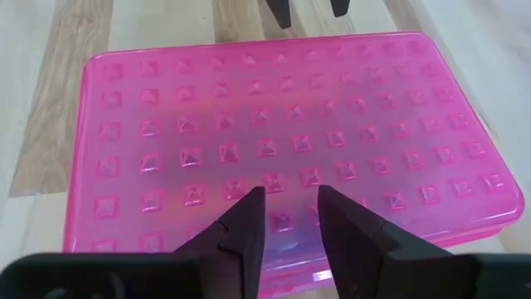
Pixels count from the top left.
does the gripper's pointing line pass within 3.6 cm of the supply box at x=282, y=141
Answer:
Yes.
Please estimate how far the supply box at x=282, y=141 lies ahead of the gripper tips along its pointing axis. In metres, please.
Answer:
0.027
